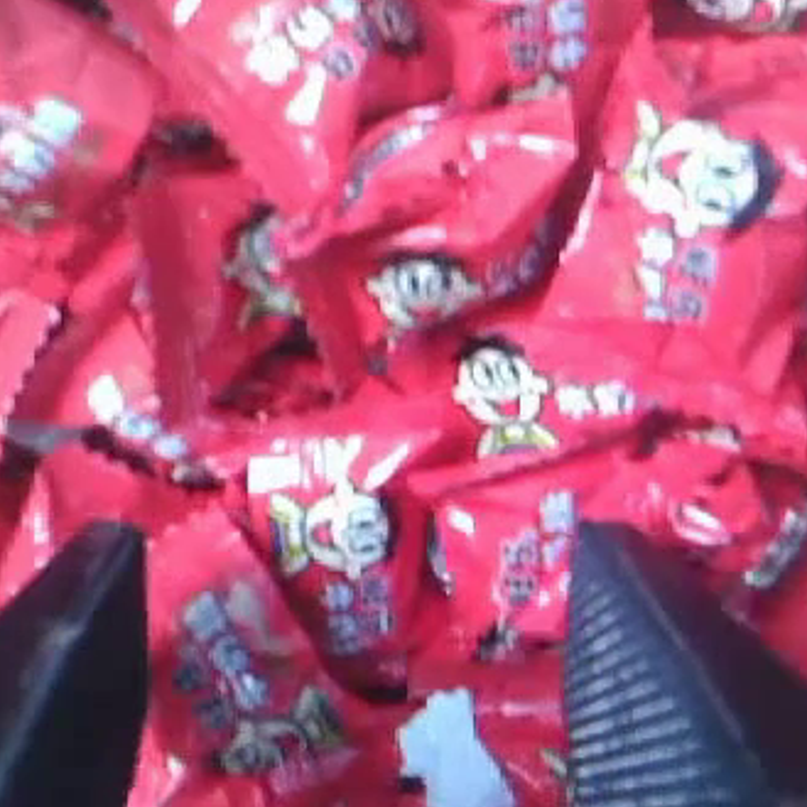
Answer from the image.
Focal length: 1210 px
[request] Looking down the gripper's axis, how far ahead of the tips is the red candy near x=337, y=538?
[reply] 1.5cm
